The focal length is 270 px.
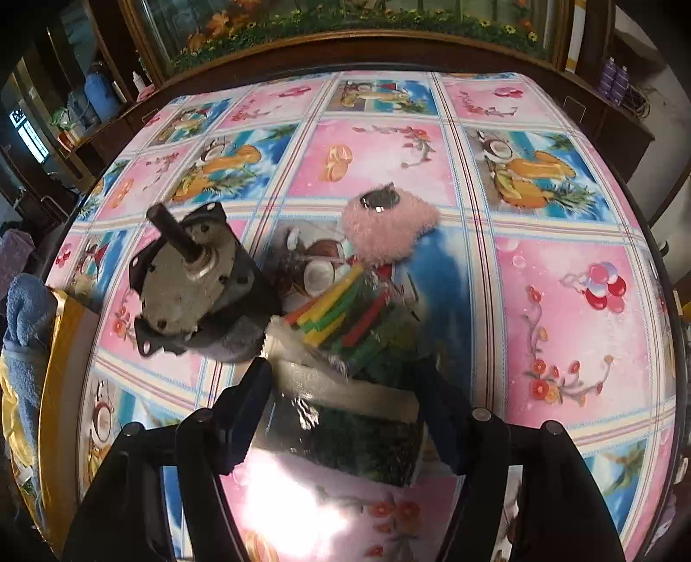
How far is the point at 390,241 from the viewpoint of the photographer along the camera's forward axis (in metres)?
0.132

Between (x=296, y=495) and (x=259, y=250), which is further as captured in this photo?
(x=259, y=250)

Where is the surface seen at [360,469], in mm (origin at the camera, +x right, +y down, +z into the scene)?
(8, 80, 101)

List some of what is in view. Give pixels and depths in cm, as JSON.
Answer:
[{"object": "fruit-print tablecloth", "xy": [561, 302], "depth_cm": 12.3}, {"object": "black motor", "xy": [194, 285], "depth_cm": 9.5}, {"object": "dark green packet", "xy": [345, 427], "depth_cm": 10.6}]

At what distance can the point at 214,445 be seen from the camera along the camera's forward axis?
0.064 meters

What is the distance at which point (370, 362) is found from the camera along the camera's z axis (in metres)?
0.117

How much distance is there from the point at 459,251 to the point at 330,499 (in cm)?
15.6

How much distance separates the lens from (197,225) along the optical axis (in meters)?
0.107

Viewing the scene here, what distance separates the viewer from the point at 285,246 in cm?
16.6

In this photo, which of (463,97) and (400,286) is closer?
(400,286)

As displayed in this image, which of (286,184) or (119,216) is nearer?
(286,184)

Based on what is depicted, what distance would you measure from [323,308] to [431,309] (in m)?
0.058

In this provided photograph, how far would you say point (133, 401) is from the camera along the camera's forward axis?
130mm

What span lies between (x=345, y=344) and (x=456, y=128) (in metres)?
0.236

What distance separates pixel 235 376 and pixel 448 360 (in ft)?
0.371

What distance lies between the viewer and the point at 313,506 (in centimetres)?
10.0

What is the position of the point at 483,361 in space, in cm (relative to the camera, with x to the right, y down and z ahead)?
(7.3, 3.5, 12.1)

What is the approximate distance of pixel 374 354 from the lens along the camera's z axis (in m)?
0.119
